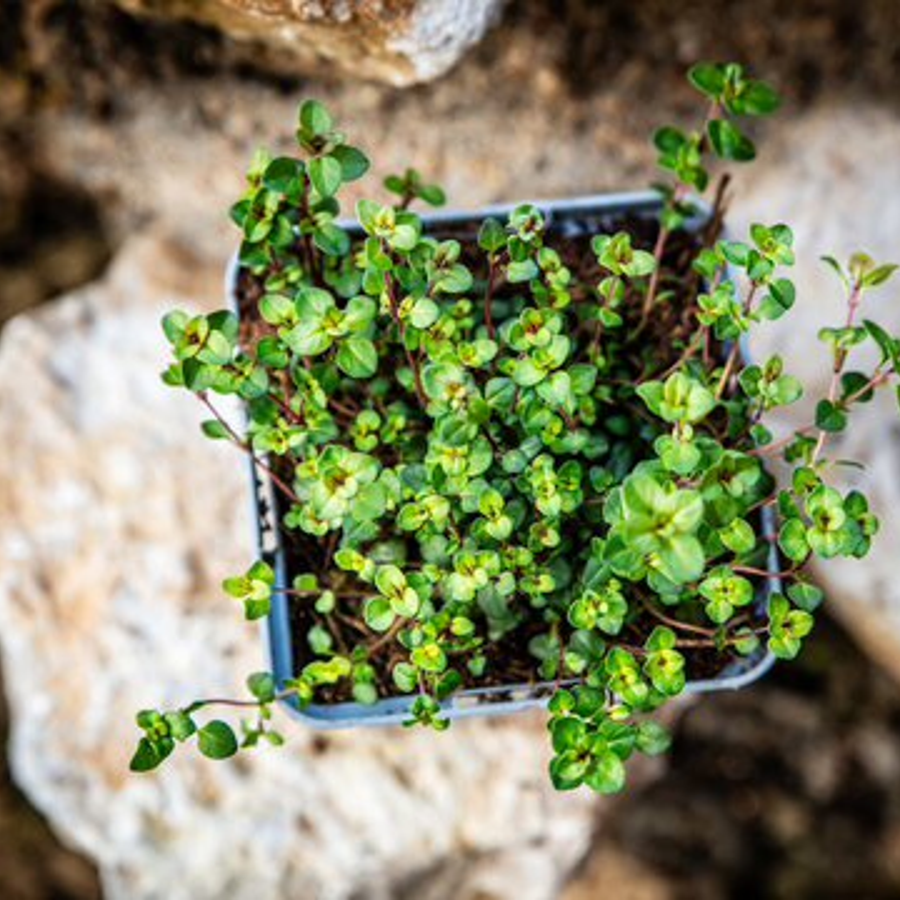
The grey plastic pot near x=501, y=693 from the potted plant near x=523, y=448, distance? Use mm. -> roughly 59 mm
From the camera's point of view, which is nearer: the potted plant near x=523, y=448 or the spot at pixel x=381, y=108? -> The potted plant near x=523, y=448, it seems.
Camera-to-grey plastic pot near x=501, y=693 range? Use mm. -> About 308 mm.
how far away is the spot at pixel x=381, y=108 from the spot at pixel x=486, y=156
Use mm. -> Best guess: 24 mm.
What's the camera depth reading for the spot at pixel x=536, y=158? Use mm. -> The camera is 359 mm from the spot at pixel x=536, y=158.
